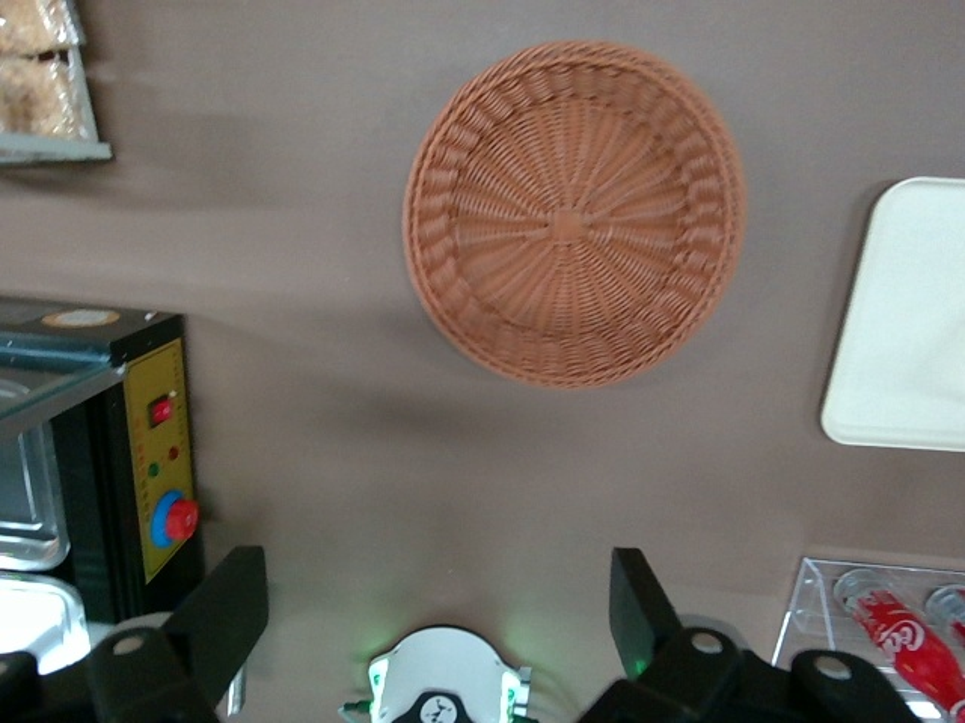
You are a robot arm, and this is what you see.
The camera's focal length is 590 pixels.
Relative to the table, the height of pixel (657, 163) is 0.015 m.
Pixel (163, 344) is 0.043 m above the table.
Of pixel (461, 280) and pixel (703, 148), pixel (461, 280) is lower.
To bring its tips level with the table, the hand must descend 0.437 m.
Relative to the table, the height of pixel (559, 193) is 0.017 m.
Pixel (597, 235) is 0.016 m above the table.
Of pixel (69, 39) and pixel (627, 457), pixel (69, 39) is higher.
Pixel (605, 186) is 0.017 m above the table.
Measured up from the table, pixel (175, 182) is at 0.000 m.
